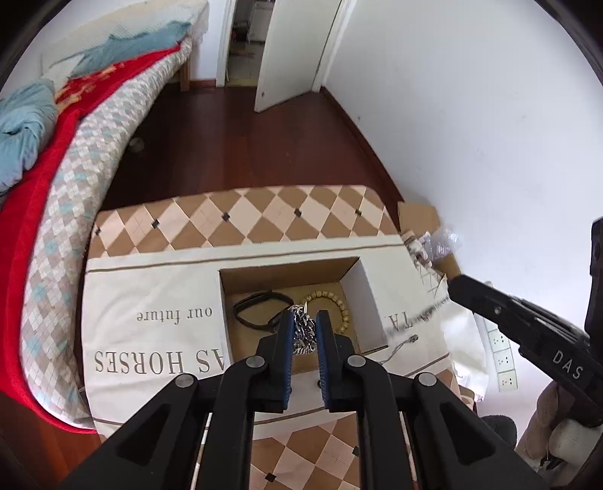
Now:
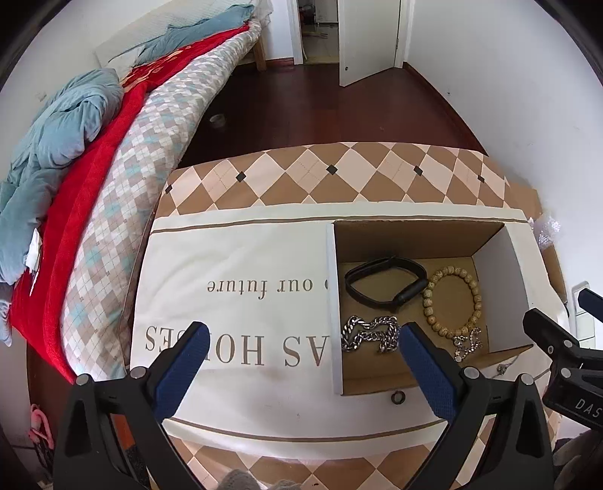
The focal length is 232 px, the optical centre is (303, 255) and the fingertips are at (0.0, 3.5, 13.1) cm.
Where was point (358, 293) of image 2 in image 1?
[242, 319]
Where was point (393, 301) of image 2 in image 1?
[268, 324]
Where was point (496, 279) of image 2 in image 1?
[356, 298]
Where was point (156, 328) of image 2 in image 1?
[102, 353]
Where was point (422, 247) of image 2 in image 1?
[290, 280]
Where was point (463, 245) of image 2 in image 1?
[326, 275]
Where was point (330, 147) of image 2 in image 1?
[226, 195]
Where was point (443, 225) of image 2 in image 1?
[302, 265]
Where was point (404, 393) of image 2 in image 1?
[290, 387]
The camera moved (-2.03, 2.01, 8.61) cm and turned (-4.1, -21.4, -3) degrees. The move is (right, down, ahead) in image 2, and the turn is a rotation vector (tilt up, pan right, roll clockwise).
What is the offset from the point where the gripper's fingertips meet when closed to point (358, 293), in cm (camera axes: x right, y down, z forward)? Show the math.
In image 1: (242, 319)
Lens distortion: too large to triangulate
Depth ≈ 20.0 cm
Right of the camera ≈ 4.9 cm
Down from the camera ≈ 3.3 cm
From the fingertips = (right, down, depth) - fingertips = (4.9, 3.3, 20.0) - (0.0, 3.5, 13.1) = (4.9, -0.2, 6.9) cm
Between the fingers? no
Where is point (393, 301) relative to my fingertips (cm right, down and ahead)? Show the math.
In image 1: (268, 324)
Lens distortion: too large to triangulate
Depth ≈ 18.2 cm
Right of the camera ≈ 7.6 cm
Down from the camera ≈ 3.8 cm
From the fingertips = (right, down, depth) - fingertips = (7.6, 3.8, 18.2) - (0.0, 3.5, 13.1) = (7.6, 0.3, 5.1) cm
Between the fingers? no
